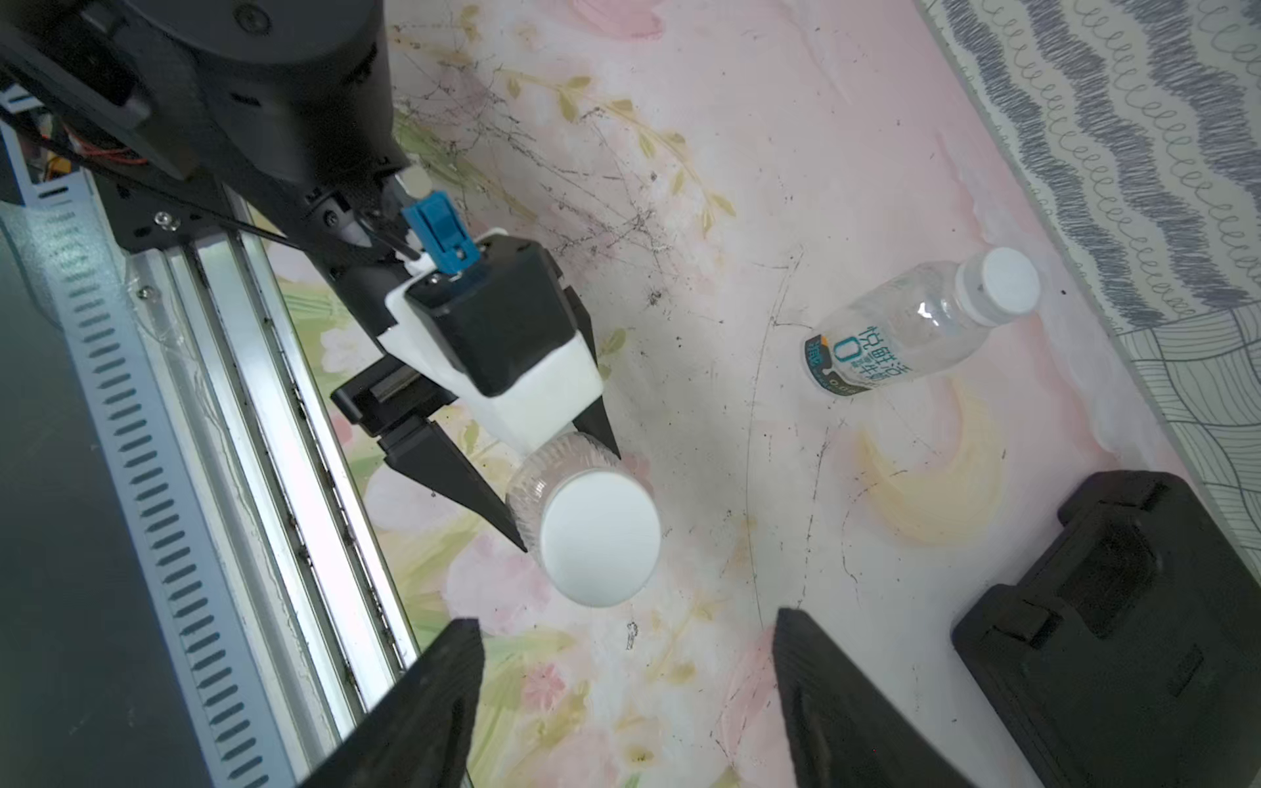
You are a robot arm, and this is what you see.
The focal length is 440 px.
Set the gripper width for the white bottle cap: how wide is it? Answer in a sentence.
To fit around the white bottle cap, the fingers should spread 1.5 inches.
